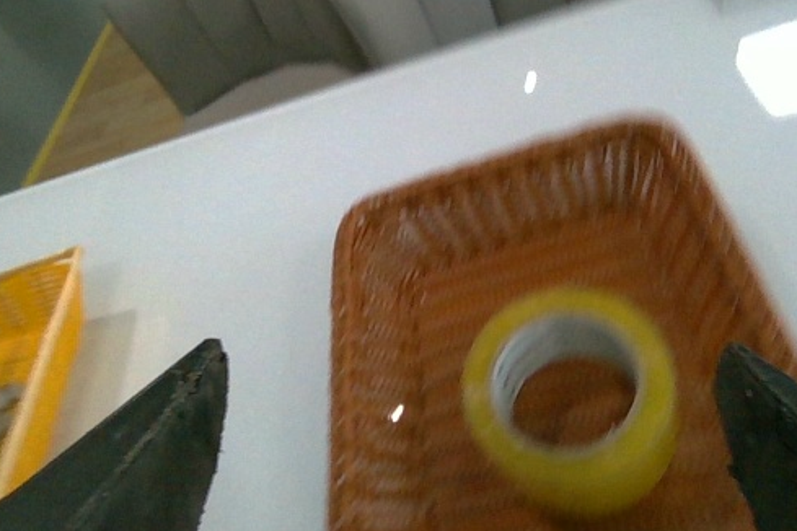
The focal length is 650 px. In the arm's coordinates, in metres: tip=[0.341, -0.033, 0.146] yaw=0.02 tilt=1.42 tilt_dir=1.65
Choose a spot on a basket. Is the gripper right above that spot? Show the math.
Basket: at (387, 355)
Spot straight below the gripper: below the picture
Gap right in the picture ≈ -0.116 m
Gap up in the picture ≈ 0.207 m
Picture right, in the arm's axes = (cos(yaw), sin(yaw)) = (cos(0.02), sin(0.02)) = (1.000, 0.020)
Picture up, in the arm's axes = (-sin(yaw), cos(yaw)) = (-0.020, 1.000)
Move = gap right × picture right + gap up × picture up = -0.116 × (1.000, 0.020) + 0.207 × (-0.020, 1.000) = (-0.120, 0.205) m
Target = tip + move = (0.341, -0.033) + (-0.120, 0.205) = (0.221, 0.172) m
Distance to move = √((-0.120)² + 0.205²) = 0.238 m
Lined up (within 0.02 m)? 0.238 ≥ 0.02, so no
